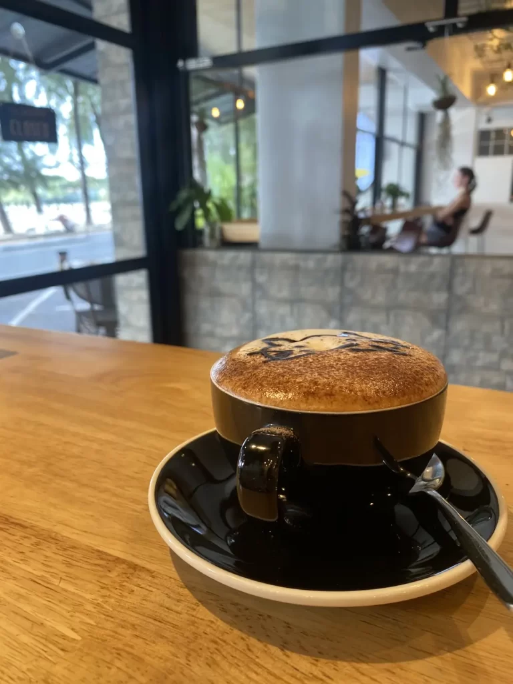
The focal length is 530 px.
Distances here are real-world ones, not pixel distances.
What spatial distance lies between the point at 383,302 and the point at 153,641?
1.96 metres

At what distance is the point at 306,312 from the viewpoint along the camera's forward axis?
227 centimetres

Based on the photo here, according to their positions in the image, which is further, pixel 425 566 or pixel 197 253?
pixel 197 253

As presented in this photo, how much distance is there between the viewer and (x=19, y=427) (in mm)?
565

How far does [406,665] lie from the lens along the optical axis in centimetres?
26

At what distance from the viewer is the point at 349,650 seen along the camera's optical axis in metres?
0.26

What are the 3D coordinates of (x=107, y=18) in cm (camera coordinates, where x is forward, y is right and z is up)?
(226, -64, 139)

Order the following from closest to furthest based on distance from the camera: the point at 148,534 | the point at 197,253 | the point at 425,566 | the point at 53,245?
the point at 425,566
the point at 148,534
the point at 53,245
the point at 197,253

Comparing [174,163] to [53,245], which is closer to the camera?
[53,245]

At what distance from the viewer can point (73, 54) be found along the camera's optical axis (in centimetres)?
210

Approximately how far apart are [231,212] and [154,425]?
2.07 m

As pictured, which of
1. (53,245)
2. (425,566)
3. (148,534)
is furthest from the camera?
(53,245)

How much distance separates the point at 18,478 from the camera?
0.46 m

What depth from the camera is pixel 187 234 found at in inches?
102

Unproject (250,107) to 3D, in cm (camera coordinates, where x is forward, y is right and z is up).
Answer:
(236, -3, 105)

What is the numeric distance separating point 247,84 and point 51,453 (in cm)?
223

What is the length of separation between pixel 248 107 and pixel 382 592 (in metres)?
2.42

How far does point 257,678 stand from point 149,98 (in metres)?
2.61

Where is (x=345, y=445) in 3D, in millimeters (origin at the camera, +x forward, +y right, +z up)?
(298, 50, -59)

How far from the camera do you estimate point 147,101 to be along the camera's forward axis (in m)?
2.46

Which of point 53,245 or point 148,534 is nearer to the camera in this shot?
point 148,534

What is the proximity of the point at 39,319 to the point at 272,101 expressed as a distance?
1.36 meters

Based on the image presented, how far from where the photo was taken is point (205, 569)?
277 millimetres
